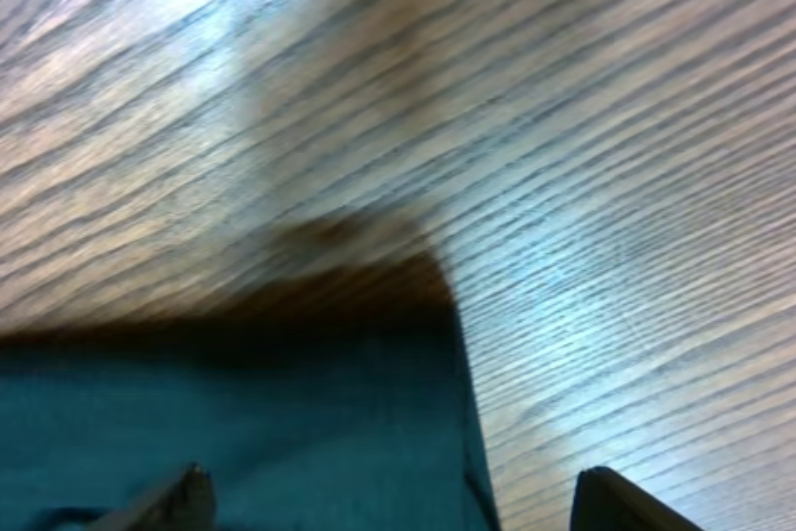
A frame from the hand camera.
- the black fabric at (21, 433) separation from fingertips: 6 inches
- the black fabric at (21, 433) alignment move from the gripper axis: left: 5 inches, then down: 2 inches
